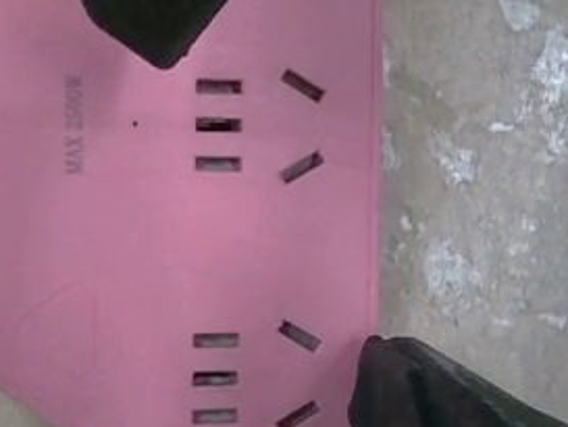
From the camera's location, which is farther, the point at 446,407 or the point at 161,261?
the point at 161,261

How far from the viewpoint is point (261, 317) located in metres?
0.15

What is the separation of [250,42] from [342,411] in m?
0.06

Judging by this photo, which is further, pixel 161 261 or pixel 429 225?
pixel 429 225

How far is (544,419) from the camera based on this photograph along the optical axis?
0.11m

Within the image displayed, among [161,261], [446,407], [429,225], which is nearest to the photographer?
[446,407]

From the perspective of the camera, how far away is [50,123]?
139 mm

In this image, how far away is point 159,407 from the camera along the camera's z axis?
14.5 centimetres

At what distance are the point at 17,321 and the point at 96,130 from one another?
3.3 cm

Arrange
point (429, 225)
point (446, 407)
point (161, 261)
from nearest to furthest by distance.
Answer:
point (446, 407), point (161, 261), point (429, 225)

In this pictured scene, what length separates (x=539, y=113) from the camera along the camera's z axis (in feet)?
0.62

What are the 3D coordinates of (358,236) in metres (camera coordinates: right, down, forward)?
(0.012, 0.004, 0.153)

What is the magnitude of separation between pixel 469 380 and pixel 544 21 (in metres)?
0.09

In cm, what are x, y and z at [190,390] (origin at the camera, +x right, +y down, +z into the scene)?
(-1.6, 2.9, 14.6)

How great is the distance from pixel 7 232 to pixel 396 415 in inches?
2.56

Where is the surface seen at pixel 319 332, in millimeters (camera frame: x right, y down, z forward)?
(5, 20, 152)

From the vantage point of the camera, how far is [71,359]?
0.14 meters

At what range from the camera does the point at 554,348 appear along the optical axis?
0.19 metres

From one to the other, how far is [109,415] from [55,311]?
0.02m

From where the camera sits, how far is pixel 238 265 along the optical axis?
0.15 meters

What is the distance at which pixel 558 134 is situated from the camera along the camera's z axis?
0.19 metres

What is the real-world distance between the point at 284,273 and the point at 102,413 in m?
0.04
